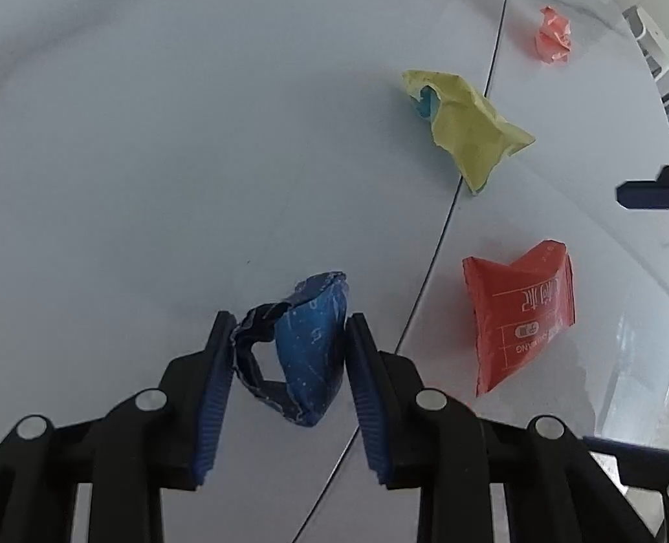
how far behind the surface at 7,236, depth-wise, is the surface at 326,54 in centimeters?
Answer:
5.2
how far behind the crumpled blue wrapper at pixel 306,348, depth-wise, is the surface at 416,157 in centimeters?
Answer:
8.7
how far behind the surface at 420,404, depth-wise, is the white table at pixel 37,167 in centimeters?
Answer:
5.7
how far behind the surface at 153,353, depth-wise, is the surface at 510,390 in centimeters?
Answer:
3.7
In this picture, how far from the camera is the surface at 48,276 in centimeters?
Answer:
12.3
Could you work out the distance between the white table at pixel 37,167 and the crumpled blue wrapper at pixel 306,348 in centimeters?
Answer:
13.5
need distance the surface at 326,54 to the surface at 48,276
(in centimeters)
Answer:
15.8
